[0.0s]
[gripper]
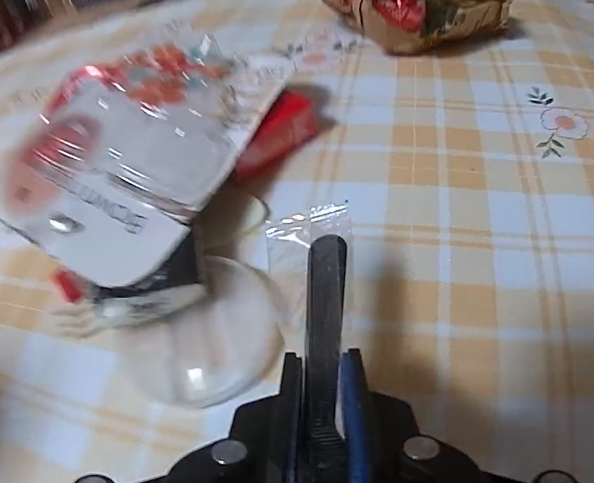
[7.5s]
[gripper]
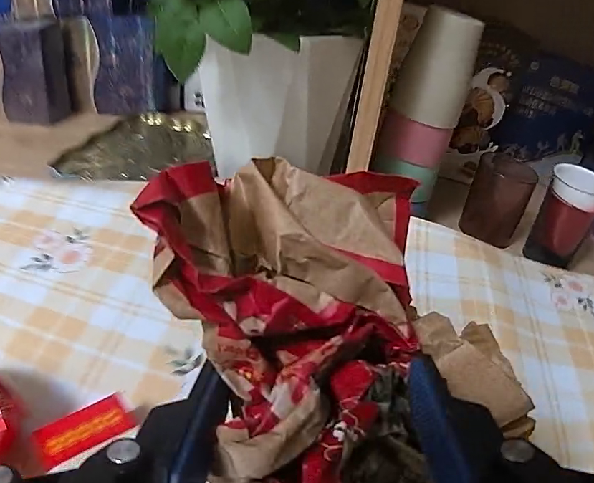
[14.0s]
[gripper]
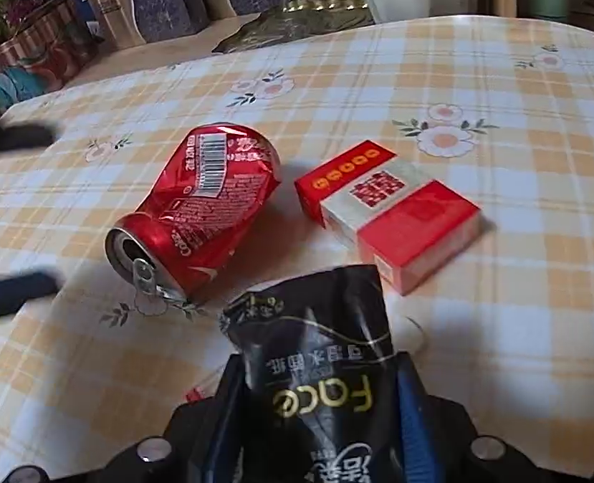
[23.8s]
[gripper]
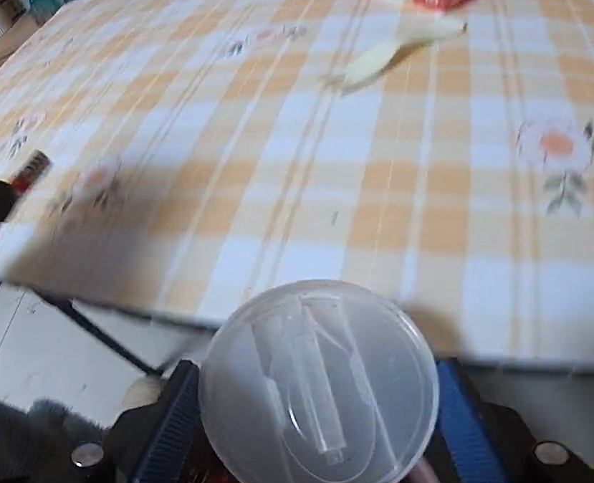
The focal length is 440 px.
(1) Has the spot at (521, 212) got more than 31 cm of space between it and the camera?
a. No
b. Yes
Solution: a.
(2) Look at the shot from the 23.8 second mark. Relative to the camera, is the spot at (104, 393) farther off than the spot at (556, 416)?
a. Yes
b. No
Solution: a.
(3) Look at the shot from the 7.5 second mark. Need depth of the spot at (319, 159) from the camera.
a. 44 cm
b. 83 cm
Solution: a.
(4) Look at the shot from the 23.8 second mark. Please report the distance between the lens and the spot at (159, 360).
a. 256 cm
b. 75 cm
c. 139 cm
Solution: b.
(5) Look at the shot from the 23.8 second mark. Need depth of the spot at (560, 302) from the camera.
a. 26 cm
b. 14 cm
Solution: b.
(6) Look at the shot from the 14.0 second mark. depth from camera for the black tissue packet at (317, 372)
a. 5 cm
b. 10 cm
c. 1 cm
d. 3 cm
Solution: b.
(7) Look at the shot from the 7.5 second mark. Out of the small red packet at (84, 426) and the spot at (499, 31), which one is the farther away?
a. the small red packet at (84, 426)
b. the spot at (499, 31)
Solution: b.
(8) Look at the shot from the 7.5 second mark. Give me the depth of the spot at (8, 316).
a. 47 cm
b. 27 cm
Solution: b.
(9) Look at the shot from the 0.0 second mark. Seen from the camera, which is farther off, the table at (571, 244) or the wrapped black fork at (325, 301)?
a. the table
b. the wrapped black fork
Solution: a.
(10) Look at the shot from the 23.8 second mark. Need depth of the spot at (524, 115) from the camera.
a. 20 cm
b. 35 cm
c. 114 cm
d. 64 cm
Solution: a.
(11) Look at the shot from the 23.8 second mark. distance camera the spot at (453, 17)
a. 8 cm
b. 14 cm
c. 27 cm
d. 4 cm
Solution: c.
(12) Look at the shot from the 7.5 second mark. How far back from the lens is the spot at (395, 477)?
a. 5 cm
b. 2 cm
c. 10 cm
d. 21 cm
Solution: c.
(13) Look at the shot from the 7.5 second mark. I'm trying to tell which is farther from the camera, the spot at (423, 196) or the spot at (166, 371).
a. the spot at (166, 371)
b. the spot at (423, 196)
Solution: b.
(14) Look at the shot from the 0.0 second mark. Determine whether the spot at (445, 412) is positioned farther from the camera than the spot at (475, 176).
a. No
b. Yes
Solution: a.
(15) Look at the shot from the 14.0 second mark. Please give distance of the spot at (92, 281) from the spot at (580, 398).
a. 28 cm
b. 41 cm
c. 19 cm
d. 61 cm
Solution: a.
